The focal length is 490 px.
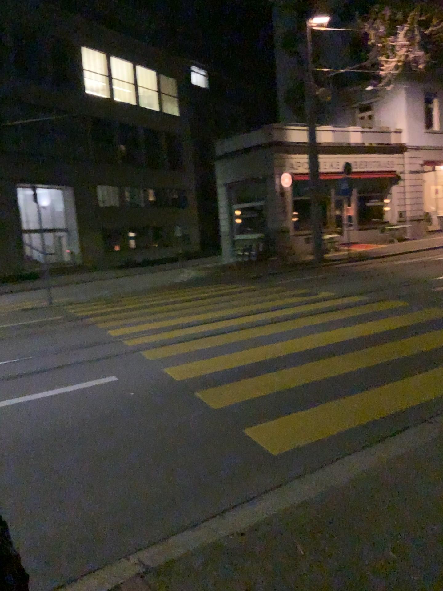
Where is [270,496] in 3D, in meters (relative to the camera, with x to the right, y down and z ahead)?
(0.32, 1.33, 3.17)

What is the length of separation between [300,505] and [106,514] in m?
1.22

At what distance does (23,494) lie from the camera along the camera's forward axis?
341 centimetres

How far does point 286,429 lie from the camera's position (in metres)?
4.16

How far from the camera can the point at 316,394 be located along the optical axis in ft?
15.9

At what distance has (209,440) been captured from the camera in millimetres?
4066

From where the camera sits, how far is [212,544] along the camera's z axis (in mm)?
2633

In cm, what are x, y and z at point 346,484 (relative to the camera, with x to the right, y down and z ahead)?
(81, 126, 319)

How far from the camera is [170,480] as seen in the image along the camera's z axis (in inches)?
138

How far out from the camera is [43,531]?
300cm

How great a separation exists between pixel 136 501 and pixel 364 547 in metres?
1.50

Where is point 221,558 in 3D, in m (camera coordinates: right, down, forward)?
(0.01, 1.37, 2.51)

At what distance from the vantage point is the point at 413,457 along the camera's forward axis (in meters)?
3.51

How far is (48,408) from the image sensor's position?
4902 mm
